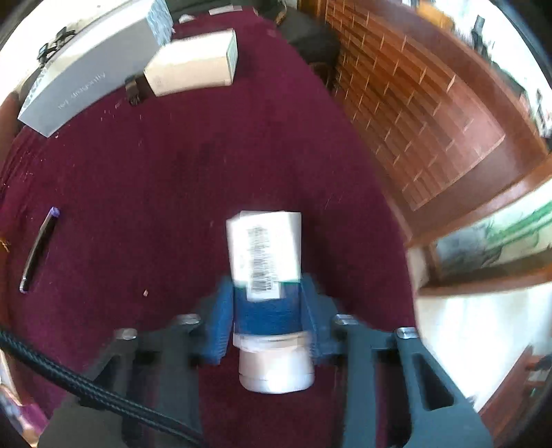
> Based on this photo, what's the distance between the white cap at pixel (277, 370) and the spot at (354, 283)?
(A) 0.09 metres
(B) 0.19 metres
(A) 0.09 metres
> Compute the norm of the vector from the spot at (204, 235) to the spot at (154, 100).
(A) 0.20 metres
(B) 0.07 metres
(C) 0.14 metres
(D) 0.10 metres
(A) 0.20 metres
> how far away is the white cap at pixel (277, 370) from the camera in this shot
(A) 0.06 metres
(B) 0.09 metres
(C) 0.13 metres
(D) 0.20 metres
(B) 0.09 metres
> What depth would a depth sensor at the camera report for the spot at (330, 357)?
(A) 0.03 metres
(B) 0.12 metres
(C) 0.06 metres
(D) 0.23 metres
(C) 0.06 metres
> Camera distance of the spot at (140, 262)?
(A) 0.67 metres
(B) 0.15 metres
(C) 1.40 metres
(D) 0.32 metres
(B) 0.15 metres
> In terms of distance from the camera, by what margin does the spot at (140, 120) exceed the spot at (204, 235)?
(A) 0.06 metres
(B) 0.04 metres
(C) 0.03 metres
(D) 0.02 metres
(B) 0.04 metres
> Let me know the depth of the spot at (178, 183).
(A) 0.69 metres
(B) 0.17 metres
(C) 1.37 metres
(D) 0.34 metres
(B) 0.17 metres
